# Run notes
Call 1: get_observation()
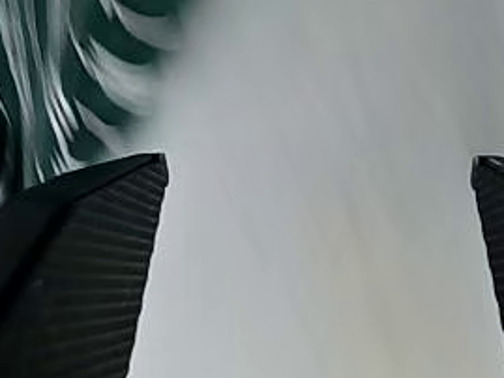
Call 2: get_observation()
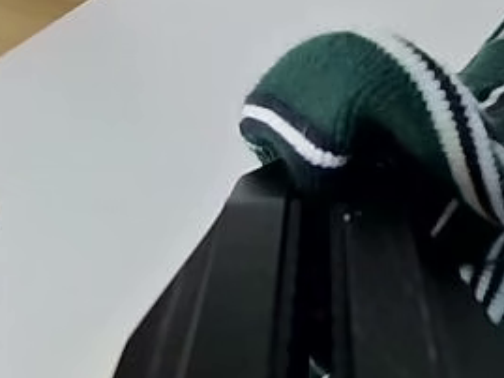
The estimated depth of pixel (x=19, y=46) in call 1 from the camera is 7 in.
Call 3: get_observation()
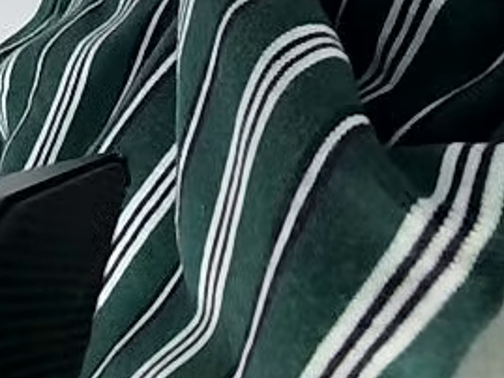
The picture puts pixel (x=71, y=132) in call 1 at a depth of 7 in.
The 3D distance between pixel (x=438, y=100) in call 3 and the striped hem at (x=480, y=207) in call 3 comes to 2 in.
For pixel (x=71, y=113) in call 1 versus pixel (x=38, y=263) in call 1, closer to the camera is pixel (x=38, y=263) in call 1.
